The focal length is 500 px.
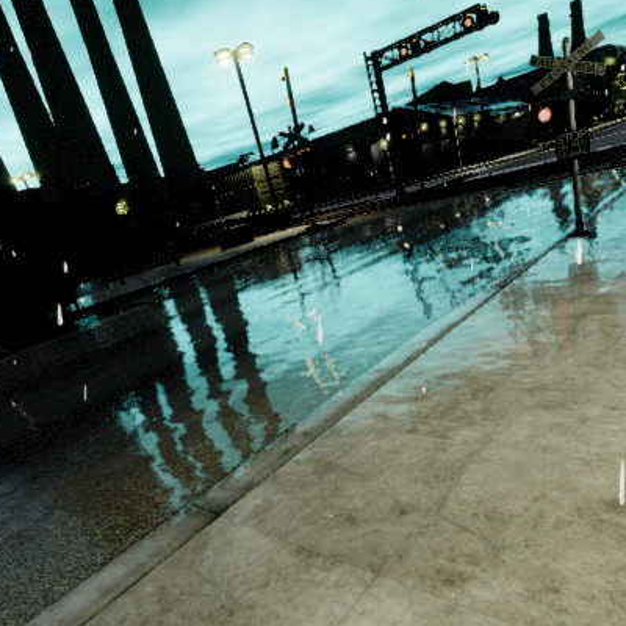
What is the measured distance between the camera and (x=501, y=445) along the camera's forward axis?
121 inches

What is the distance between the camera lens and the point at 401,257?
502 inches

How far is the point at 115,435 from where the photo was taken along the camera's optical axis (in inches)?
229

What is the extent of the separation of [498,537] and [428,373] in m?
2.28

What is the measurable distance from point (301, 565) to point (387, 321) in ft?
17.3

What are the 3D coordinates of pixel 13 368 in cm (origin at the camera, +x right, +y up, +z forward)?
(-705, -140, 1191)

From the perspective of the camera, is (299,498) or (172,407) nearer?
(299,498)

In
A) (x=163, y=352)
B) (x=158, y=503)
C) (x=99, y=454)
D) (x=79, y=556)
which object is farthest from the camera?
(x=163, y=352)

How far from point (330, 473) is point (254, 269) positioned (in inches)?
613

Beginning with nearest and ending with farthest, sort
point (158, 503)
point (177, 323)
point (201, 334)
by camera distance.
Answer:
point (158, 503) < point (201, 334) < point (177, 323)

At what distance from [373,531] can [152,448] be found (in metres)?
3.28

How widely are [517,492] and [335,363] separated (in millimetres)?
3762

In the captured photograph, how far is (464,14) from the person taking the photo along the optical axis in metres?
30.6

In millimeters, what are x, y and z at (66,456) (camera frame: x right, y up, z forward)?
(-2797, -1658, 5593)

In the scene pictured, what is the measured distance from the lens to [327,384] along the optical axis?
5650mm

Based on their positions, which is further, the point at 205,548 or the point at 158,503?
the point at 158,503

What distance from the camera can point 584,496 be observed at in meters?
2.43

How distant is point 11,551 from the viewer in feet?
12.7

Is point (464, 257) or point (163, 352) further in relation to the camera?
point (464, 257)

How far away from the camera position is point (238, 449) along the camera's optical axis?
4.60 m

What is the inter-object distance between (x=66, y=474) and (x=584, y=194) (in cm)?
1530

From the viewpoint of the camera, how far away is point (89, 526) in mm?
3942

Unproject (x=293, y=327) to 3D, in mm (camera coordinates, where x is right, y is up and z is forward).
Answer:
(-332, -316, 8635)
